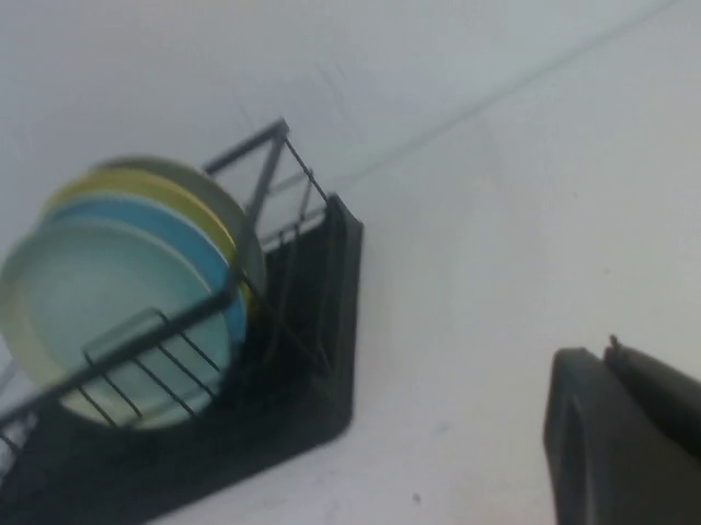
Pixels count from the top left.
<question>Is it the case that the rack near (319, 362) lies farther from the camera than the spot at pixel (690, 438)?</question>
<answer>yes</answer>
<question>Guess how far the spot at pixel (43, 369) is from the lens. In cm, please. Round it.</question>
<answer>approximately 56 centimeters</answer>
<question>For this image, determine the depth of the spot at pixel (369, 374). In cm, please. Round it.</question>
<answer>approximately 49 centimeters</answer>
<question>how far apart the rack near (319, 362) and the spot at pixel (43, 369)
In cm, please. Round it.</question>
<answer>approximately 25 centimeters</answer>
